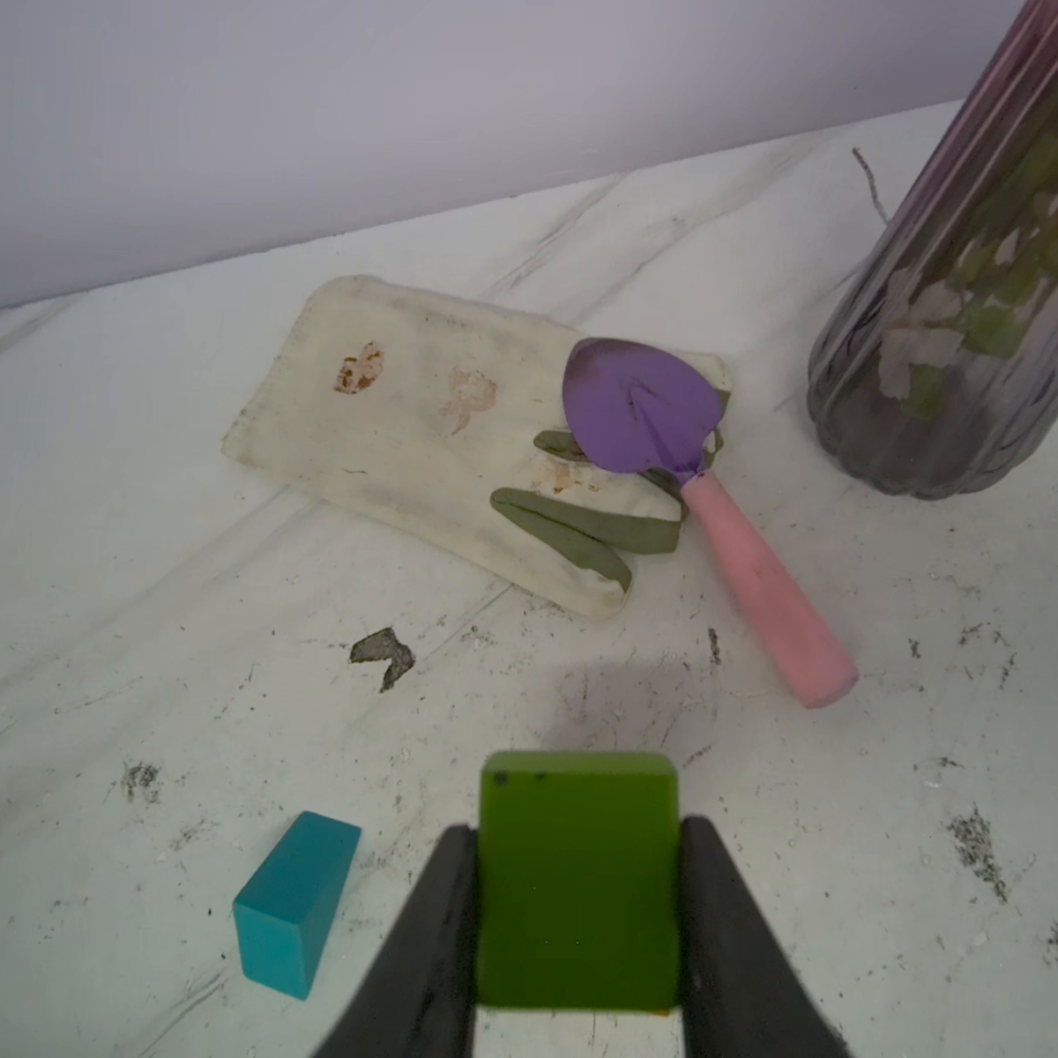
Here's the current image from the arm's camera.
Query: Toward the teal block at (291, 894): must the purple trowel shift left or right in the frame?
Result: left
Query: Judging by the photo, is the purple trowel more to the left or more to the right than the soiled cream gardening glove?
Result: right
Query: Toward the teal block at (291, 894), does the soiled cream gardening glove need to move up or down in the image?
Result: down
